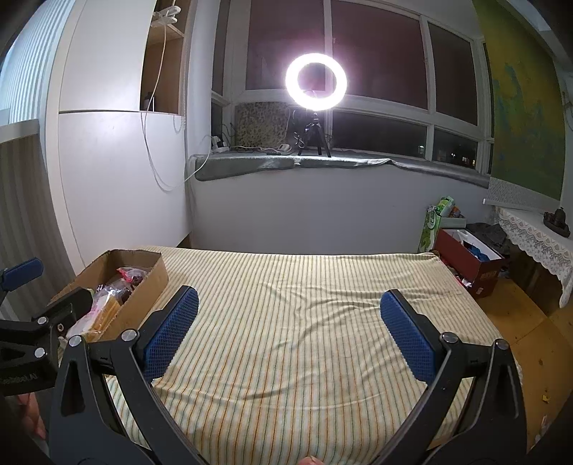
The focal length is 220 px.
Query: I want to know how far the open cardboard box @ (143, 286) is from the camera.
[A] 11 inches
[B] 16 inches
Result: [A] 11 inches
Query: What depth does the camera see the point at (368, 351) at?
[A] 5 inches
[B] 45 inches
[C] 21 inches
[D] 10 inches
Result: [D] 10 inches
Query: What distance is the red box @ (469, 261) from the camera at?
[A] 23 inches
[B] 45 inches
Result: [A] 23 inches
